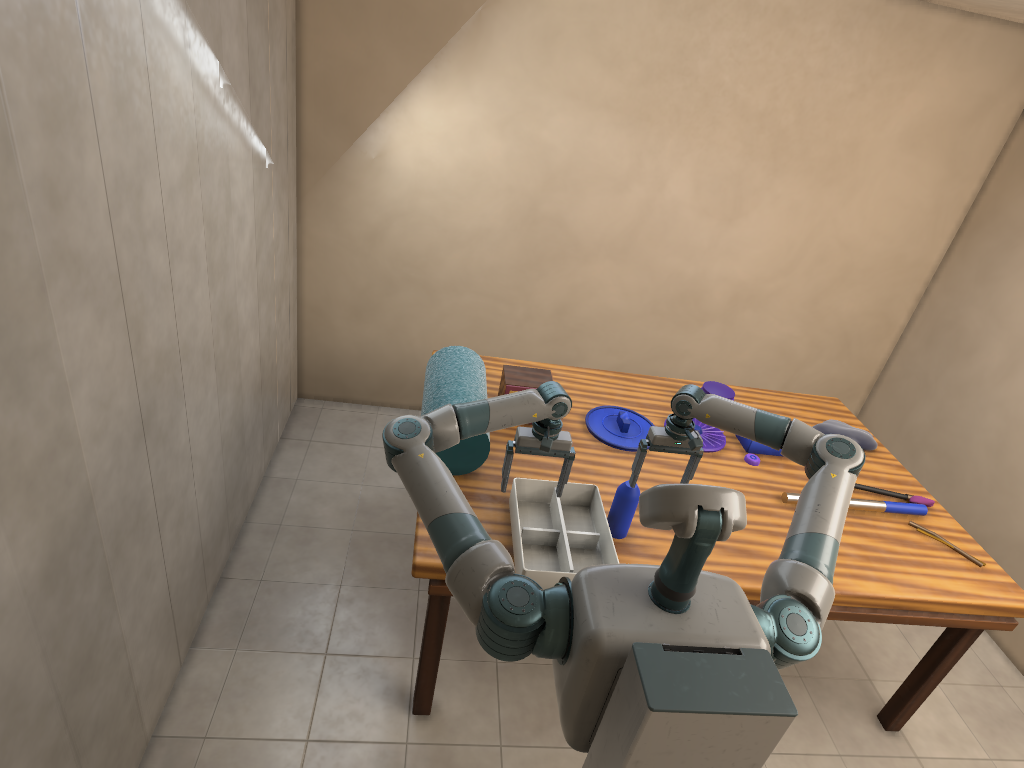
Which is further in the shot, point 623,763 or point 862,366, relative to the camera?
point 862,366

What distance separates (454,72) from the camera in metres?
2.663

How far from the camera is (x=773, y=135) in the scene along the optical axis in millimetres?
2886

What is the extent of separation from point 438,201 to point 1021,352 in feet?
8.977

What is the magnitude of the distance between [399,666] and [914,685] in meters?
1.799

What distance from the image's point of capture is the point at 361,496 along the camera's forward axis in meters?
2.857

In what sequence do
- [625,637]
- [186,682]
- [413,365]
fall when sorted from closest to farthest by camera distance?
[625,637], [186,682], [413,365]

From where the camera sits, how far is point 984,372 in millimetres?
2948

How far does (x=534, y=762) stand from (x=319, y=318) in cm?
224.9

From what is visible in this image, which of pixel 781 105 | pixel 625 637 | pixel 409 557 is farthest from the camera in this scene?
pixel 781 105

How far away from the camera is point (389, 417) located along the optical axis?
343.1 centimetres

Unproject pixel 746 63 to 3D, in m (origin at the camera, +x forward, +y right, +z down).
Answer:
(2.721, 1.030, -1.408)

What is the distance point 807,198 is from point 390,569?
8.601 feet

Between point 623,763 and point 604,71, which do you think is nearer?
point 623,763

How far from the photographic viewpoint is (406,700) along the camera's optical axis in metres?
2.062

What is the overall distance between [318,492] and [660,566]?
217.8 cm

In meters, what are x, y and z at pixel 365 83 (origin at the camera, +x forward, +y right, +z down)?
(2.662, -0.630, -1.292)

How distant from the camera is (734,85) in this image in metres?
2.764

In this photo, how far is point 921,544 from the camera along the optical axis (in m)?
2.047

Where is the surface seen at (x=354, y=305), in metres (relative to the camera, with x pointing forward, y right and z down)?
(3.183, -0.809, -0.403)

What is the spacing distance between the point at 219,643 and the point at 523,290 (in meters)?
2.044

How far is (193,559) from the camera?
2.029 m
